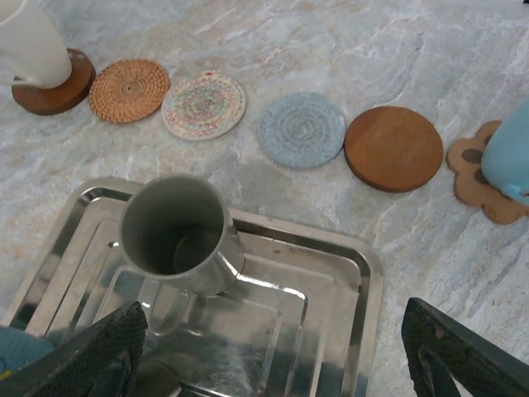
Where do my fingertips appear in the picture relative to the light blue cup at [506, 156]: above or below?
The fingertips appear below the light blue cup at [506, 156] in the picture.
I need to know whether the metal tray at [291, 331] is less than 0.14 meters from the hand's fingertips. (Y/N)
N
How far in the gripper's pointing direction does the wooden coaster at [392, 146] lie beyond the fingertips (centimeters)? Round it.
28 centimeters ahead.
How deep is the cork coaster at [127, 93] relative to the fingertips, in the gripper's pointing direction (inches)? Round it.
Something like 15 inches.
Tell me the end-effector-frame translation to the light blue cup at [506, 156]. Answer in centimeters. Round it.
In the gripper's own frame, the offset from the fingertips to the light blue cup at [506, 156] is 22 centimeters to the right, 2 centimeters down and 22 centimeters forward.
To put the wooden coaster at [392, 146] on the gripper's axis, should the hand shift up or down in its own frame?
To aim directly at the wooden coaster at [392, 146], the end effector must shift, in its own frame, down.
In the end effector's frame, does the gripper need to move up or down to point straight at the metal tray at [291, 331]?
For pointing at the metal tray at [291, 331], the required vertical shift in the gripper's own frame is down.
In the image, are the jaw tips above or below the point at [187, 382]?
In the image, the jaw tips are above the point at [187, 382].
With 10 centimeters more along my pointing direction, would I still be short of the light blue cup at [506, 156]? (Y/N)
Y
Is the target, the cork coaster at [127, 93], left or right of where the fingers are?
That's left.
